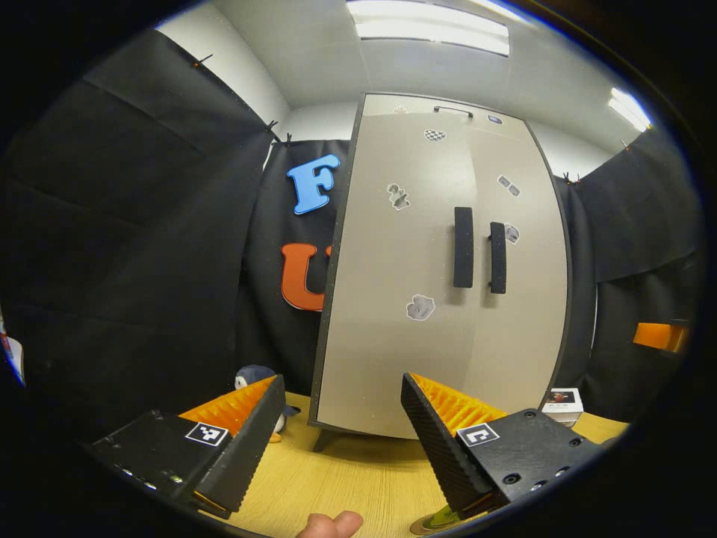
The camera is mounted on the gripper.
> So how far away from us is the surface at (169, 276) in this picture in cm? A rough figure will do.
Its depth is about 52 cm.
> Estimate the distance between the camera and the surface at (316, 131). Answer in cm. A rough figure will do.
Roughly 157 cm from the viewpoint.
> Order the surface at (203, 143) and the surface at (278, 95) by distance to the camera: which is closest?
The surface at (203, 143) is closest.
